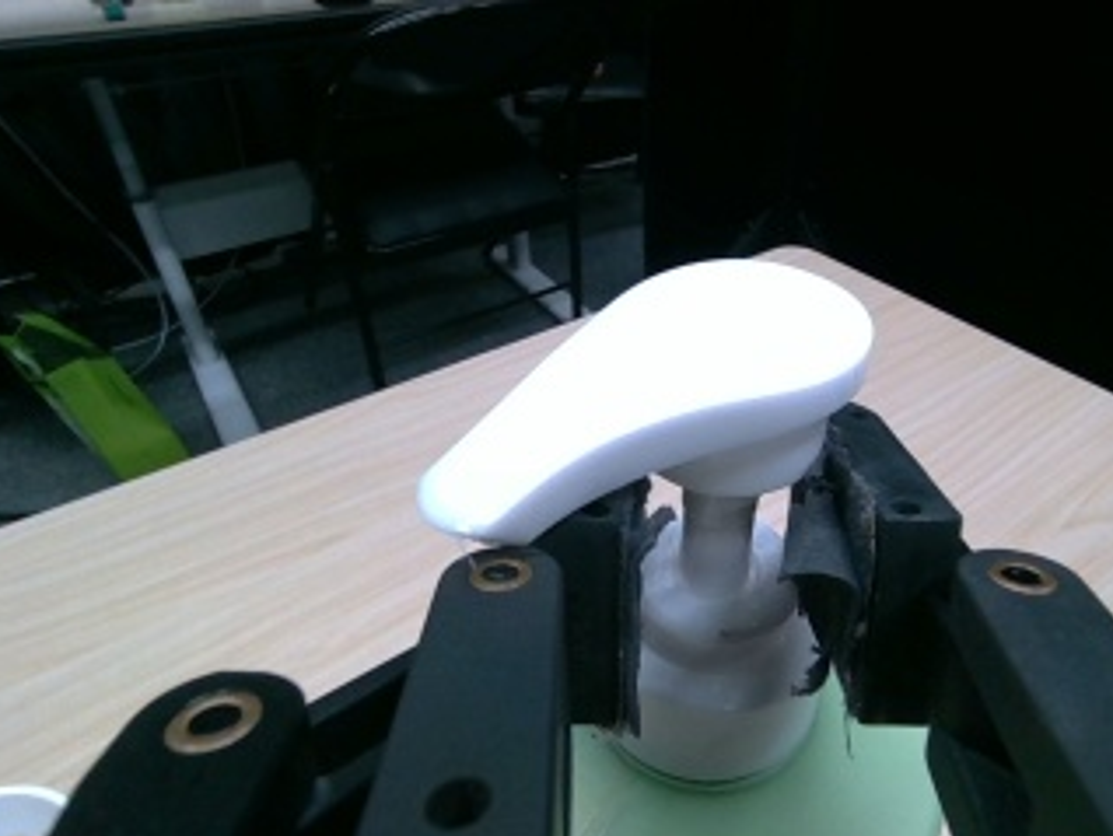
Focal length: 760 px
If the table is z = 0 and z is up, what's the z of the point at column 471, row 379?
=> around 0 millimeters
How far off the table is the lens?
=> around 298 millimeters
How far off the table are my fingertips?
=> around 221 millimeters
